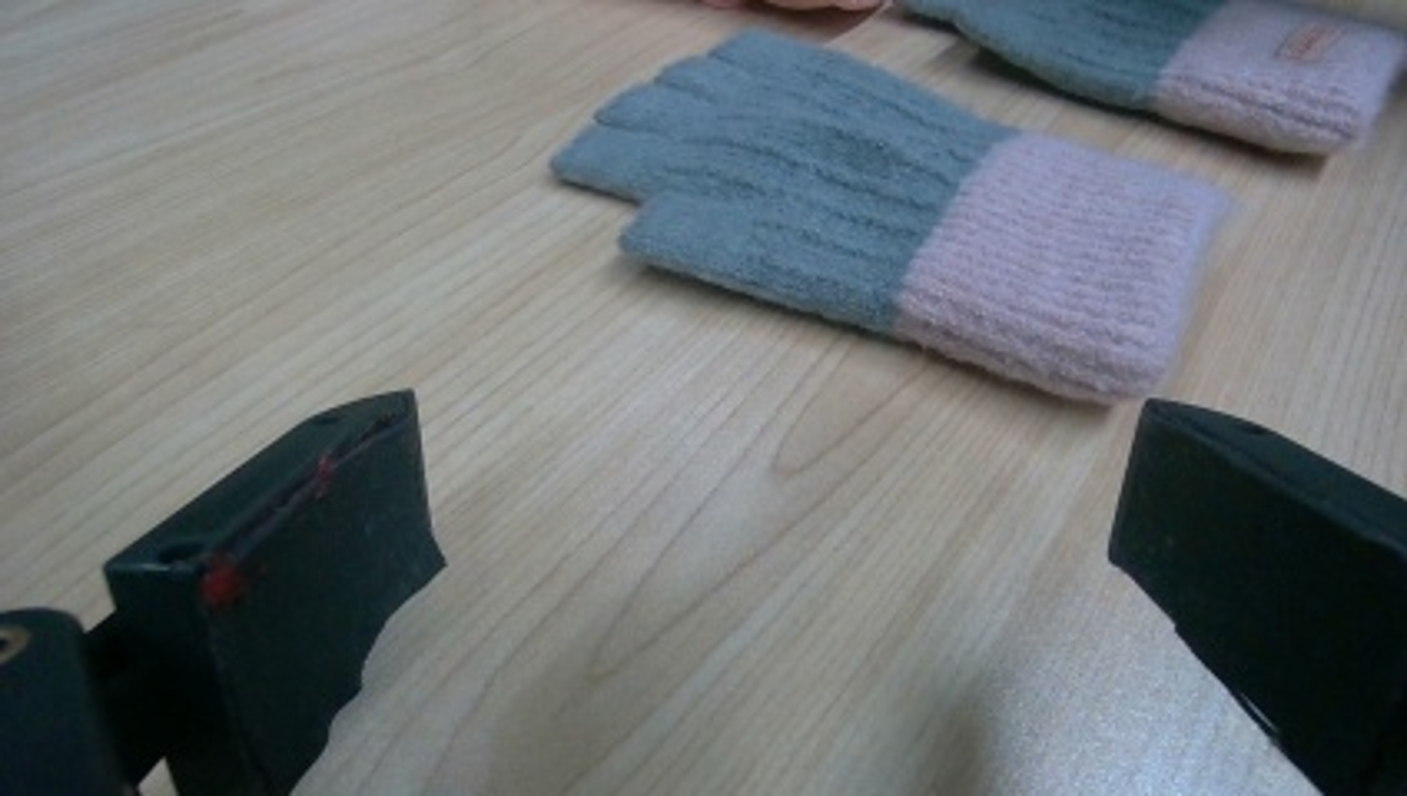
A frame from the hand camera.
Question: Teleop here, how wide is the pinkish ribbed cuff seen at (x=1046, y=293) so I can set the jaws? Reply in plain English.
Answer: From the image, the width of the pinkish ribbed cuff seen at (x=1046, y=293) is estimated at 5.2 centimetres.

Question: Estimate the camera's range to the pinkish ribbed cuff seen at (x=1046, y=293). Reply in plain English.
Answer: The scene depth at the pinkish ribbed cuff seen at (x=1046, y=293) is 14.7 centimetres.

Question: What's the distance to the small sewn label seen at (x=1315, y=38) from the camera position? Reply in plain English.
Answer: The small sewn label seen at (x=1315, y=38) lies at roughly 22.0 centimetres from the camera.

